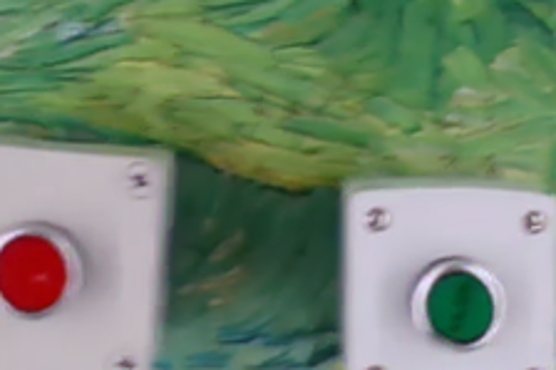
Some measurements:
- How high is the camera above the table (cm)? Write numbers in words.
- forty-three centimetres
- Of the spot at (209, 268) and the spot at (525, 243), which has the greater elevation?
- the spot at (525, 243)
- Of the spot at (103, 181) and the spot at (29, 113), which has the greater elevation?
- the spot at (103, 181)
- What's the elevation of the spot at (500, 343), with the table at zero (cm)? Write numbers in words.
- seven centimetres
